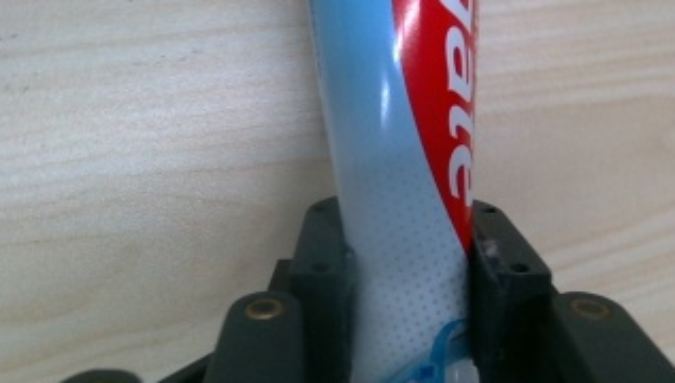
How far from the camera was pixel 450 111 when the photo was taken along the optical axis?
0.079 metres

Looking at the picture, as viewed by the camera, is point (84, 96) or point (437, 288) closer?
point (437, 288)

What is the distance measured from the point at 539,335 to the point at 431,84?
45mm

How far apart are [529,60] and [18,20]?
12.1 centimetres

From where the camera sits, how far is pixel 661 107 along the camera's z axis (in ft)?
0.416

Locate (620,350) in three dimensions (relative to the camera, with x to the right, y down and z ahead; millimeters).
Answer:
(38, 21, 59)

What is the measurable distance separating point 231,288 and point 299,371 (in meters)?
0.058

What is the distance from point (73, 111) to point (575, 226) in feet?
0.424

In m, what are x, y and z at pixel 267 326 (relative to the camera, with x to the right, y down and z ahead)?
(-0.010, 0.019, 0.066)

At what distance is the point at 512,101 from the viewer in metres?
0.121

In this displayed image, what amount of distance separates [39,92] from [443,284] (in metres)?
0.096

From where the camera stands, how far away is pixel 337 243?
83 millimetres

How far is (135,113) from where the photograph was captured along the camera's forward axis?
10.8 centimetres

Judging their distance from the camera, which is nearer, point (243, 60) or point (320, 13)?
point (320, 13)

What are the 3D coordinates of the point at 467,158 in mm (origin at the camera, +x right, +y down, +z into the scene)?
(24, -6, 83)

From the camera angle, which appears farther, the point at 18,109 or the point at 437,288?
the point at 18,109

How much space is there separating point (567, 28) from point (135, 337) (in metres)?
0.135

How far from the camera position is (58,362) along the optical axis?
0.107m

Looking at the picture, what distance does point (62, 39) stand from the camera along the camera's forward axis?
0.106 metres

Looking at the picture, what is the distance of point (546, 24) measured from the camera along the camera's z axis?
0.121 m

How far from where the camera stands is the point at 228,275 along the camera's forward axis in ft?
0.368
